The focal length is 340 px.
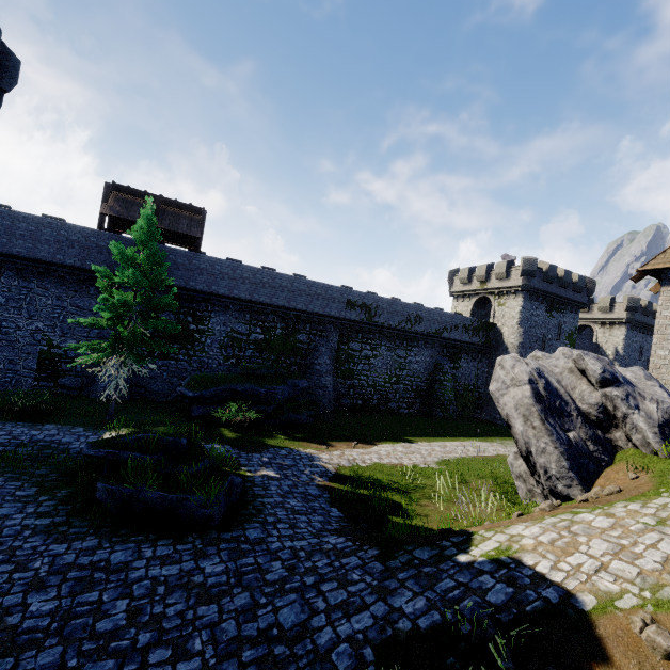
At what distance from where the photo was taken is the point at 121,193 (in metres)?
23.6

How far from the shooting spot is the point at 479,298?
3997 centimetres

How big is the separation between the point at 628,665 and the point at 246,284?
977 inches

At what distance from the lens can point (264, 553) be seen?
24.8ft

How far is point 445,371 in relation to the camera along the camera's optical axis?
33587 millimetres

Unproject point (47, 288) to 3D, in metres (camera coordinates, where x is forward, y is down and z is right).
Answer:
(20.82, -2.83, -17.62)

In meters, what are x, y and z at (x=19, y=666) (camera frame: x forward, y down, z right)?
(4.80, 4.71, -4.48)

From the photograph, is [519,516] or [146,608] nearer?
[146,608]

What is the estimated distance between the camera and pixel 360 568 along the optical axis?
6.84 m

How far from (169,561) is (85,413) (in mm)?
13661

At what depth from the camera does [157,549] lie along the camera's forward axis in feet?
24.2

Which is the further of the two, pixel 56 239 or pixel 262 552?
pixel 56 239

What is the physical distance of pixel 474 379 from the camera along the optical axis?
3661 centimetres

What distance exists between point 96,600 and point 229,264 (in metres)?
21.6

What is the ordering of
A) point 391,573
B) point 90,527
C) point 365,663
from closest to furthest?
point 365,663 < point 391,573 < point 90,527

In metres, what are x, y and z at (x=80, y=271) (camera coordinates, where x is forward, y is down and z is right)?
(21.21, -3.95, -15.87)

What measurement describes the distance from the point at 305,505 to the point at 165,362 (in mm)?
17387

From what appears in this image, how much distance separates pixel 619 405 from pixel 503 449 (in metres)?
14.6

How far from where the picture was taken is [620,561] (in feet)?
18.6

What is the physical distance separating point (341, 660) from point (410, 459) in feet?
43.3

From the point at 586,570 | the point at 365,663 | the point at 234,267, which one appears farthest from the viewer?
the point at 234,267

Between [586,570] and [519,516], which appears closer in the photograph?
[586,570]

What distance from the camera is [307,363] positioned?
2837 centimetres
